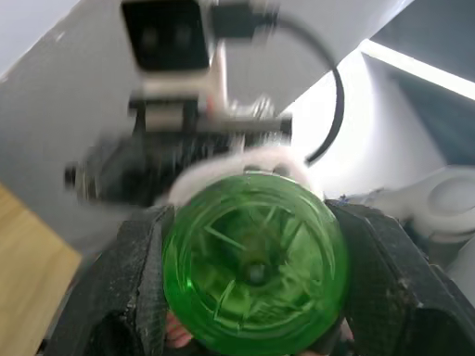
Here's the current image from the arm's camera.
Which of point (x=195, y=119) and point (x=148, y=330) is at the front, depth-wise? -> Point (x=148, y=330).
how far away is the bottle at (x=248, y=265) from the camera in this shot
In millimeters, please. -> 85 mm.
In this photo, does point (x=17, y=48) lie less than 350 mm from the point the shot was taken from? -> No.
Please report the distance between the lens and point (x=336, y=207). In millimeters, please. -> 95 mm.
closer to camera: point (x=374, y=5) or point (x=130, y=237)? -> Point (x=130, y=237).
I want to know how far point (x=319, y=226) is from the camera. In millimeters, please. -> 81 mm.
